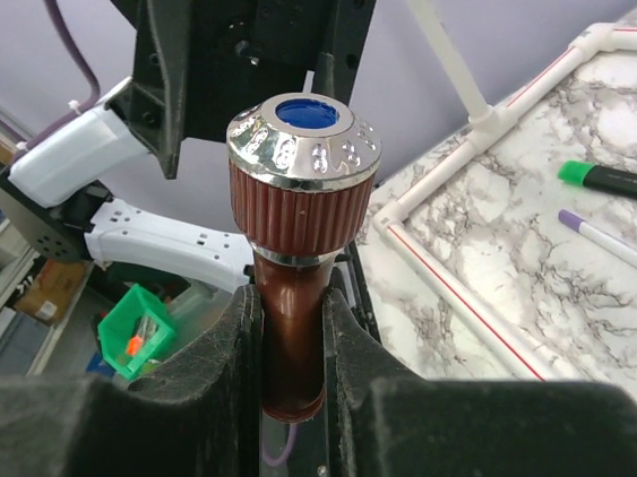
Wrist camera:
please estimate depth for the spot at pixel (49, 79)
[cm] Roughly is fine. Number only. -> 63
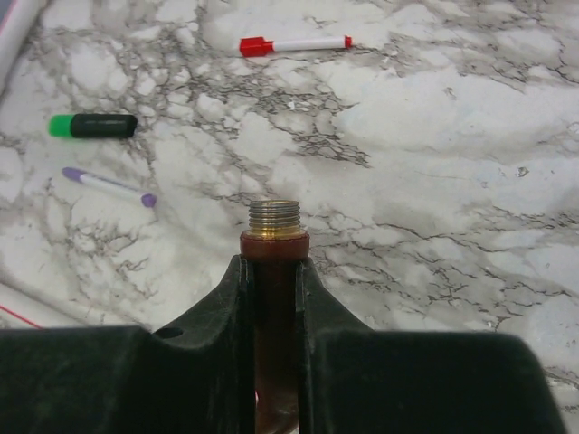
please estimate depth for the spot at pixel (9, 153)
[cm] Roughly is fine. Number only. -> 42
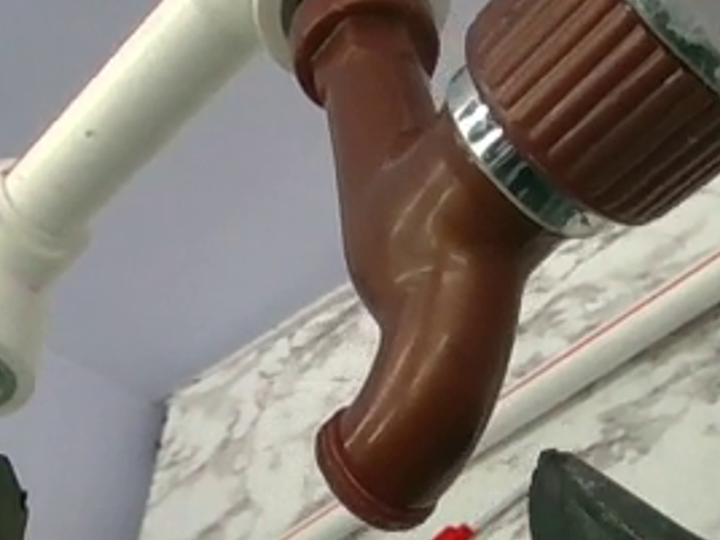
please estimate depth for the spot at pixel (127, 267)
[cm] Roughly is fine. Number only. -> 93
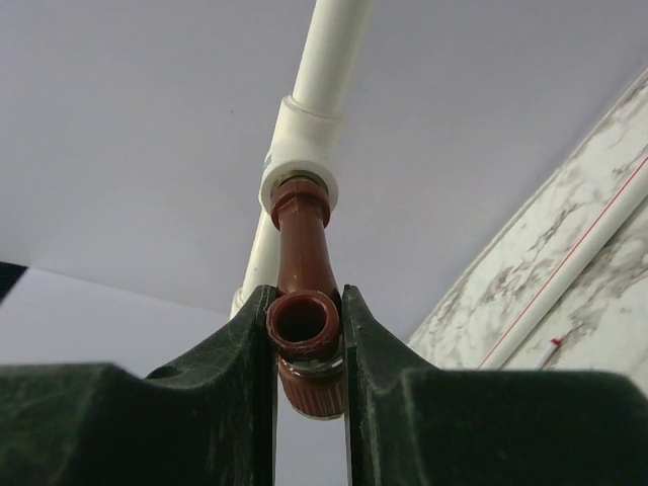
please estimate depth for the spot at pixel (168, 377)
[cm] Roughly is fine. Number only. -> 7
